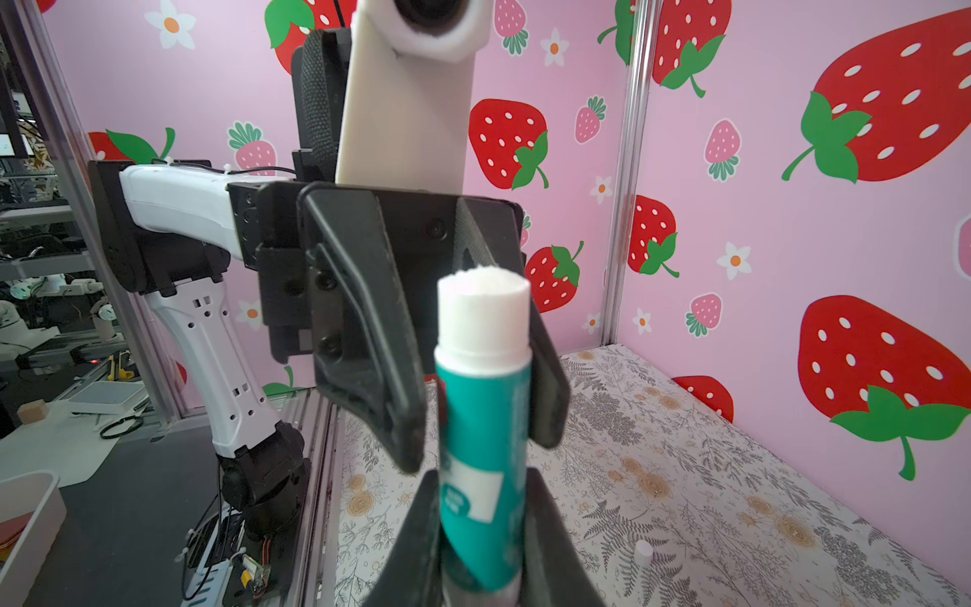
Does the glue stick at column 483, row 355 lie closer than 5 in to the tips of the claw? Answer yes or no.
Yes
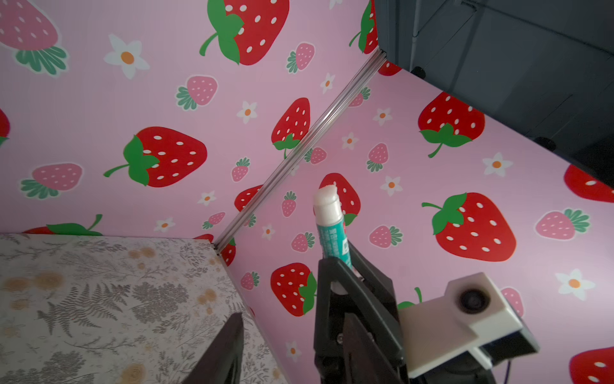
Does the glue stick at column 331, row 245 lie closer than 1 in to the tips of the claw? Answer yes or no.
No
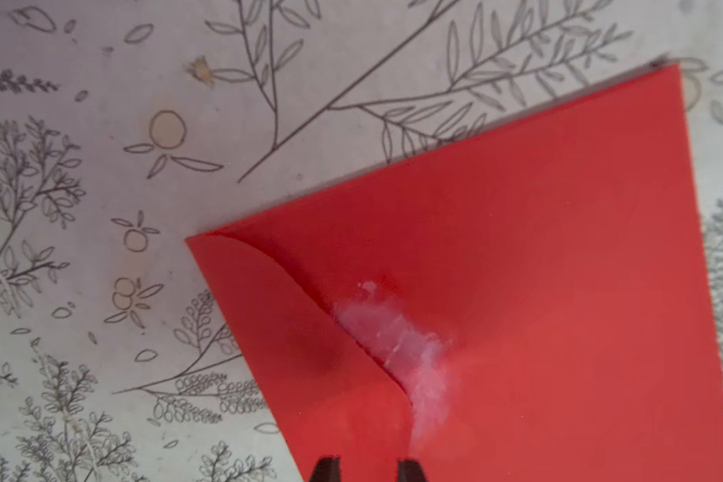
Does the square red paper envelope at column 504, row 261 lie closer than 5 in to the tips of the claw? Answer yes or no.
Yes
